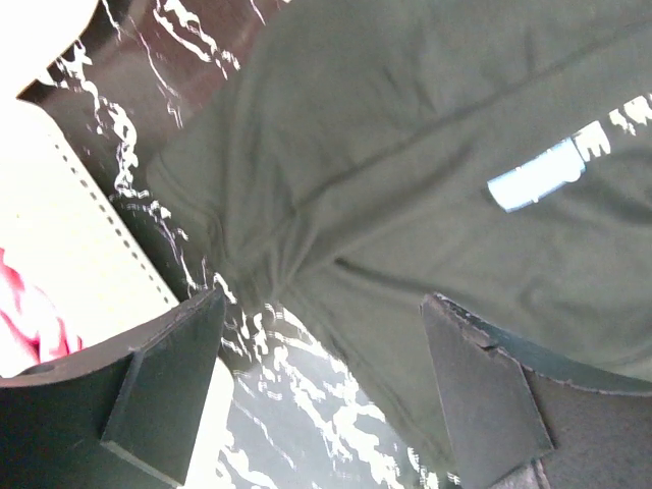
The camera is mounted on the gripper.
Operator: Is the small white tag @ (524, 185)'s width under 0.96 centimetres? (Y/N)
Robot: N.
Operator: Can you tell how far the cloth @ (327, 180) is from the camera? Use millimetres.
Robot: 260 millimetres.
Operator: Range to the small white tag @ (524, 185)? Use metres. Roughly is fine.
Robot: 0.23 metres.
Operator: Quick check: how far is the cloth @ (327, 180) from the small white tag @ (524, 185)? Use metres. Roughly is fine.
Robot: 0.12 metres.
